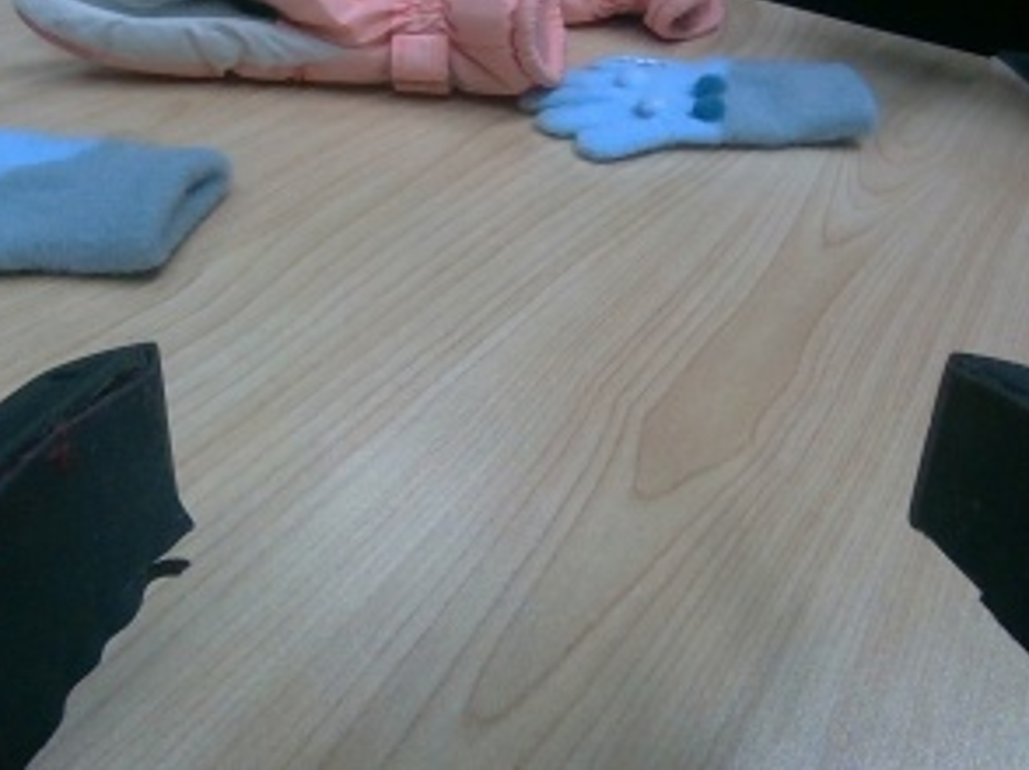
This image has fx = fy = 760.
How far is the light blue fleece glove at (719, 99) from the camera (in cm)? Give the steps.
Actual size ≈ 12.8 cm
Edge pixels: (537, 114), (865, 88)
Size in the image = √((865 − 537)² + (114 − 88)²) = 329 px
Depth = focal length × actual size ÷ size in the image = 760 × 12.8 ÷ 329 = 29.6 cm
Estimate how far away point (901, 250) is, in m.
0.241
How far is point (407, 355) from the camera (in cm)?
18.9
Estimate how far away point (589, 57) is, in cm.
34.9
